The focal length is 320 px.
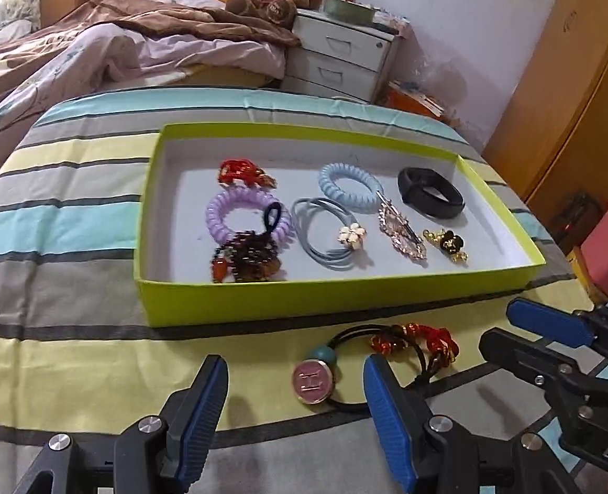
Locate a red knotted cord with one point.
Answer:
(439, 337)

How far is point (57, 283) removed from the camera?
135 millimetres

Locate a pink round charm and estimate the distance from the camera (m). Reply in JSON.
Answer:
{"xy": [314, 382], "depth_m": 0.130}

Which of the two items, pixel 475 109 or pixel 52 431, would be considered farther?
pixel 475 109

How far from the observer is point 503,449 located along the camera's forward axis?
0.202ft

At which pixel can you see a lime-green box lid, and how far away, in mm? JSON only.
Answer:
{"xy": [333, 298], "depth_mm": 152}

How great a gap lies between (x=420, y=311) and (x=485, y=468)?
131 millimetres

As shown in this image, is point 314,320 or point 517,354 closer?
point 517,354

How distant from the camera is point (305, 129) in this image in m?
0.25

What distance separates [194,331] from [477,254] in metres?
0.22

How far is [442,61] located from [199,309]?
66.92 inches

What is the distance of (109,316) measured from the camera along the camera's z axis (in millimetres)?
133

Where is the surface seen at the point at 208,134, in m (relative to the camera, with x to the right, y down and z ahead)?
(-0.071, -0.087, 0.227)

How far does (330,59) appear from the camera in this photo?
1.13m

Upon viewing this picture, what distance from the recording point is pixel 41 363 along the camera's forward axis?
104mm

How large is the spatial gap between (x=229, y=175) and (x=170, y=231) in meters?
0.06

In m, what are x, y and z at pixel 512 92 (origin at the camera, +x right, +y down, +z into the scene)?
(1.063, -0.821, 1.258)

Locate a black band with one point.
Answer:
[430,191]

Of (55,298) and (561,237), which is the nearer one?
(55,298)

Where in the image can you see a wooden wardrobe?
[605,85]

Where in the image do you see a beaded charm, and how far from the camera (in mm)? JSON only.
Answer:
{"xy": [250, 257], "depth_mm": 154}

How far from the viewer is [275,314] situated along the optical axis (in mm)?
151

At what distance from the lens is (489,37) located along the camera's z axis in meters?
1.14
